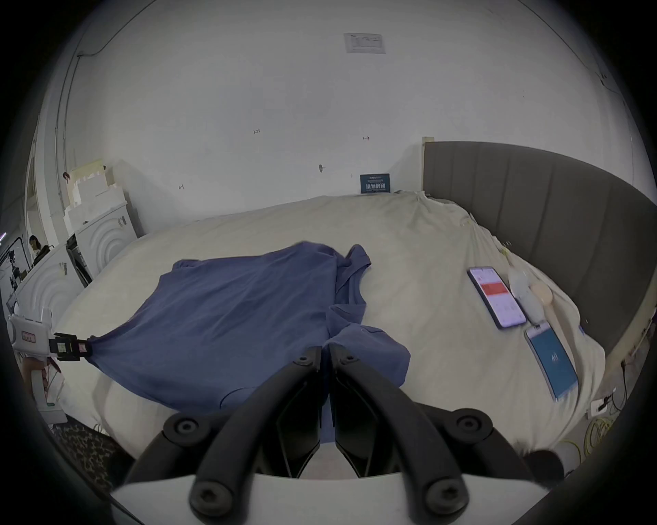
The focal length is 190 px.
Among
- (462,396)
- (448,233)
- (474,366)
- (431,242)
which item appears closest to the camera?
(462,396)

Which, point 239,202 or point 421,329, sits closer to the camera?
point 421,329

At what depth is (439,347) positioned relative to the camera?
0.246 m

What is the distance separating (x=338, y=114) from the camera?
864 millimetres

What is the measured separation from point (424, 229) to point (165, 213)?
5.573ft

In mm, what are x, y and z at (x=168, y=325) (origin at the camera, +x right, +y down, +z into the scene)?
(-340, 133, 305)

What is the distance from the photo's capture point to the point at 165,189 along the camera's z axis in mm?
1037

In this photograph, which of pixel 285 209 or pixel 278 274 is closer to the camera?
pixel 278 274

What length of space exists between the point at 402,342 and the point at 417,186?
1.090 metres

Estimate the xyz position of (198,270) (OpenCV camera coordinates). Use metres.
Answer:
(-0.369, 0.021, 0.473)

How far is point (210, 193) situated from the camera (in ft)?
3.544

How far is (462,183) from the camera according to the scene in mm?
588

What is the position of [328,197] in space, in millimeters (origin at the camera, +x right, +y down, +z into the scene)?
(-2, -364, 1044)

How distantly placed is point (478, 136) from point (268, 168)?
138.3 centimetres

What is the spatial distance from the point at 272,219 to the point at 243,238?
7.91 inches

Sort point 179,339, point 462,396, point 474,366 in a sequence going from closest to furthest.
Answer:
point 462,396 → point 474,366 → point 179,339

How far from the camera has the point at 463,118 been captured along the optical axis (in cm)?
79.6

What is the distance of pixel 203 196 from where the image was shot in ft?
3.574

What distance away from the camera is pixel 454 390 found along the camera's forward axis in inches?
7.30

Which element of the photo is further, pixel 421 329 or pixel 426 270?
pixel 426 270

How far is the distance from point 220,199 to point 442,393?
4.547 ft

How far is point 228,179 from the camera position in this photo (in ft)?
3.423

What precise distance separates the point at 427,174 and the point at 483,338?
2.987ft
